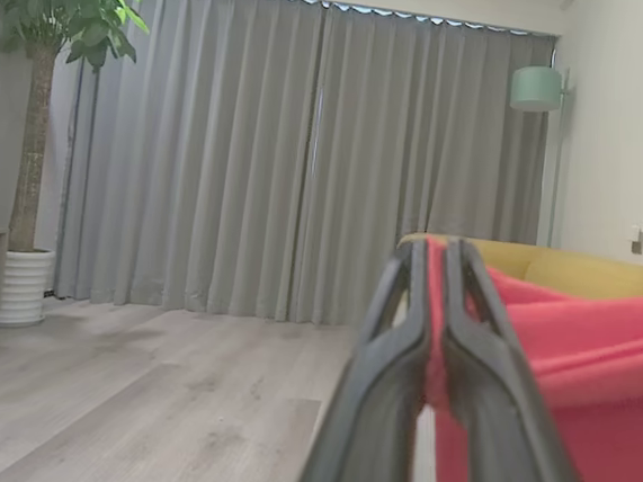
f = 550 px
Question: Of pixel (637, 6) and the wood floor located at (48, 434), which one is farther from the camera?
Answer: pixel (637, 6)

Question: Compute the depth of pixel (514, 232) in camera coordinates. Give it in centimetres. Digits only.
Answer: 336.3

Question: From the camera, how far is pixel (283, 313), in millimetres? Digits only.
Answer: 3512

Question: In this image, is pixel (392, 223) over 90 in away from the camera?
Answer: yes

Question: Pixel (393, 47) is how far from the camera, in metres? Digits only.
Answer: 3.398

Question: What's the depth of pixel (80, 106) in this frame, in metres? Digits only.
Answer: 3.588

